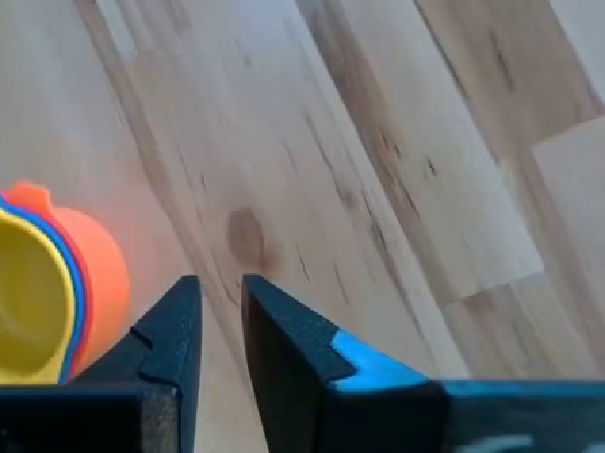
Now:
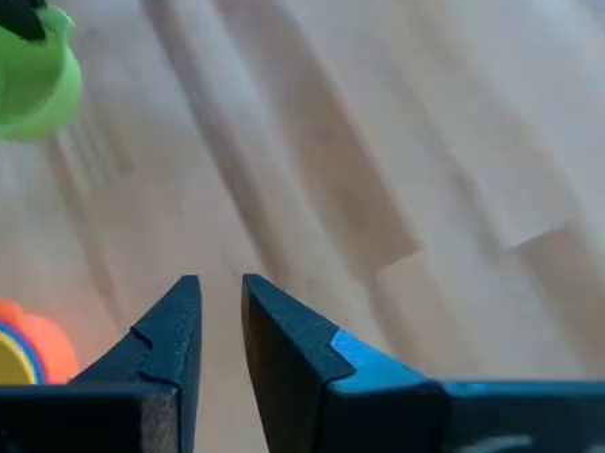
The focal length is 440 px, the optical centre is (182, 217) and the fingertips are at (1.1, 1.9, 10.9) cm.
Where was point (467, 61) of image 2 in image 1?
out of view
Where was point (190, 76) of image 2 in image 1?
out of view
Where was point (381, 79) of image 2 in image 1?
out of view
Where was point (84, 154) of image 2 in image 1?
[123, 0]
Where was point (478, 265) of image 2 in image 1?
out of view
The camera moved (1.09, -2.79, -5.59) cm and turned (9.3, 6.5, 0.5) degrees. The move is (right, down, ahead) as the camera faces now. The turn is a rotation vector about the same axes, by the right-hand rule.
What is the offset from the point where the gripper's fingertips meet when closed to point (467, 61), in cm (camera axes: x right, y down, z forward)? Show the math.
In image 1: out of view, so can't triangulate
Depth ≈ 26.7 cm
Right of the camera ≈ 17.5 cm
Down from the camera ≈ -9.6 cm
Offset = (right, down, depth) - fingertips = (17.5, -9.6, 26.7) - (1.1, 1.9, 10.9) = (16.4, -11.5, 15.8) cm
Between the fingers? no
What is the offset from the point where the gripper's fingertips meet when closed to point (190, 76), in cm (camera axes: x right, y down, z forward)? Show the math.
In image 1: out of view, so can't triangulate
Depth ≈ 28.9 cm
Right of the camera = (x - centre x) × depth / focal length = (190 - 182) × 28.9 / 440 = 0.5 cm
Down from the camera = (y - centre y) × depth / focal length = (76 - 217) × 28.9 / 440 = -9.3 cm
Offset = (right, down, depth) - fingertips = (0.5, -9.3, 28.9) - (1.1, 1.9, 10.9) = (-0.6, -11.2, 18.0) cm
Between the fingers? no
